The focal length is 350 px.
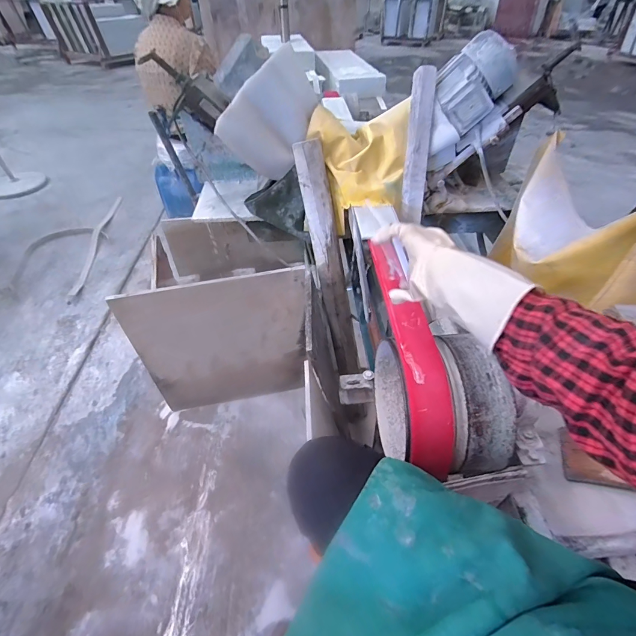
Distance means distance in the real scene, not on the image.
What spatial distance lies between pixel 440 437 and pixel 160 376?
0.976 m

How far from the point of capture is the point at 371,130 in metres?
0.939

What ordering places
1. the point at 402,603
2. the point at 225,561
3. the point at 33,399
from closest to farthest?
the point at 402,603 → the point at 225,561 → the point at 33,399

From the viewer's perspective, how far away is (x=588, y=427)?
0.292m

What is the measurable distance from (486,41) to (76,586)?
70.84 inches

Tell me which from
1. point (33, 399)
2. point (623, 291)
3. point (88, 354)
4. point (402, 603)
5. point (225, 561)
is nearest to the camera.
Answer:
point (402, 603)

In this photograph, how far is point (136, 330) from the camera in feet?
3.404

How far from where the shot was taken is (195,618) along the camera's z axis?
94.1cm

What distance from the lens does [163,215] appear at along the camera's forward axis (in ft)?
7.360

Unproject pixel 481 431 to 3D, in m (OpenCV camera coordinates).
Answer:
(0.267, 0.185, 0.568)

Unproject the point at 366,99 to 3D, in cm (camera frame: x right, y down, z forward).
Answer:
(30.4, -135.4, 215.5)

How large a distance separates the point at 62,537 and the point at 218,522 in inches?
18.51

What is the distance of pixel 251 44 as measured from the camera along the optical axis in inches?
32.84

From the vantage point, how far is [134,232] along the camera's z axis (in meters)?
2.199

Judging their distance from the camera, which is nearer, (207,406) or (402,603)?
(402,603)

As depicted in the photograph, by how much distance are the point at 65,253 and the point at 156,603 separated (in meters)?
1.906

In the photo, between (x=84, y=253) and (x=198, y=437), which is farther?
(x=84, y=253)

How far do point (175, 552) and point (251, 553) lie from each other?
0.227 metres

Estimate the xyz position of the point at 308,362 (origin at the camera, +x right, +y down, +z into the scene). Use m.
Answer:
(-0.022, 0.105, 0.830)

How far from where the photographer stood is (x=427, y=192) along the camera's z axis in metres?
1.033

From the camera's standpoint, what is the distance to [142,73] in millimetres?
1656

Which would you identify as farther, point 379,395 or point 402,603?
point 379,395

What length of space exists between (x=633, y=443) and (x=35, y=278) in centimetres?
245.1
